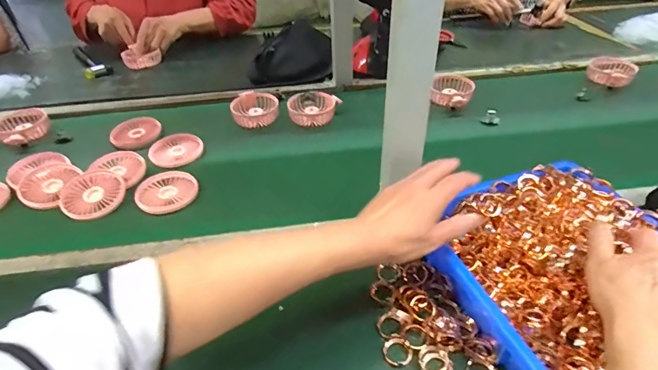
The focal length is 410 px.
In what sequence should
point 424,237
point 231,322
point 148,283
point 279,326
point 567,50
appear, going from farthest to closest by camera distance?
point 567,50, point 279,326, point 424,237, point 231,322, point 148,283

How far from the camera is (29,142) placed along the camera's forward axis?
28.42 inches

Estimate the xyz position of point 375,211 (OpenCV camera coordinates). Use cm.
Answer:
(4.4, 2.5, 38.5)

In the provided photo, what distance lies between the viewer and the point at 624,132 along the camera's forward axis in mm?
736

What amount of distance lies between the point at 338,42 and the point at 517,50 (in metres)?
0.56

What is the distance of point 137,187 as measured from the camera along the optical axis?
62.7 centimetres

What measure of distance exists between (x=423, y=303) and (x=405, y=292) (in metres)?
0.02

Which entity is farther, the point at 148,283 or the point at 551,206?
the point at 551,206

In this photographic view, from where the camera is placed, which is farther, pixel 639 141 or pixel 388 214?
pixel 639 141

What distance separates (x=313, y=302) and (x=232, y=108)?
44.9 centimetres

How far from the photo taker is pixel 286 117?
2.563 feet

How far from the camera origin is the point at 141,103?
84.4cm

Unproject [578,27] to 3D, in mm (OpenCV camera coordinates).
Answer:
(675, -426, 1101)

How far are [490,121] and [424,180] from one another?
1.326 feet

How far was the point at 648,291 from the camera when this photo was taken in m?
0.32

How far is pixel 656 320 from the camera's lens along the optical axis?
302 mm

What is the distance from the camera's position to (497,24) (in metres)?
1.16

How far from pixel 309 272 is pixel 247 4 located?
1028 mm

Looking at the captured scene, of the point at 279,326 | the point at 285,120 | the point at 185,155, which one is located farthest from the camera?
the point at 285,120

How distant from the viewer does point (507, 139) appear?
725mm

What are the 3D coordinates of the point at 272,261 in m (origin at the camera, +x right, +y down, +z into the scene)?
(-0.045, 0.061, 0.324)

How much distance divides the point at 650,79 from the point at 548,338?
761 millimetres

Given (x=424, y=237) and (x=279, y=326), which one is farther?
(x=279, y=326)
